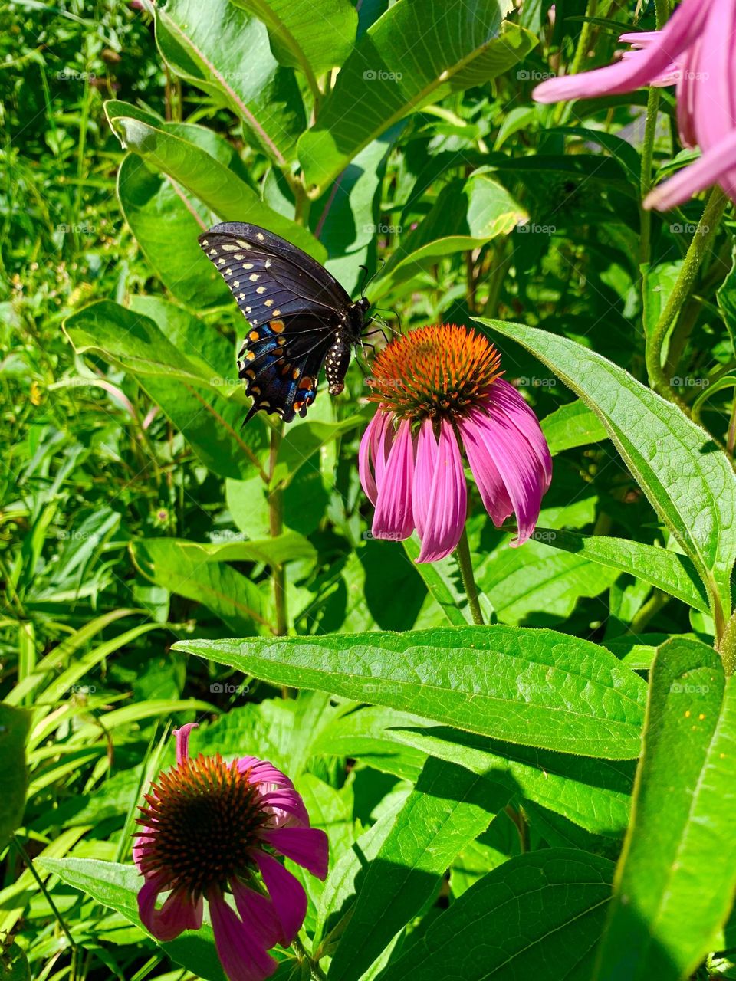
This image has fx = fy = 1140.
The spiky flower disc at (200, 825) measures 34 mm across.
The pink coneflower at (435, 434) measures 54 mm across.
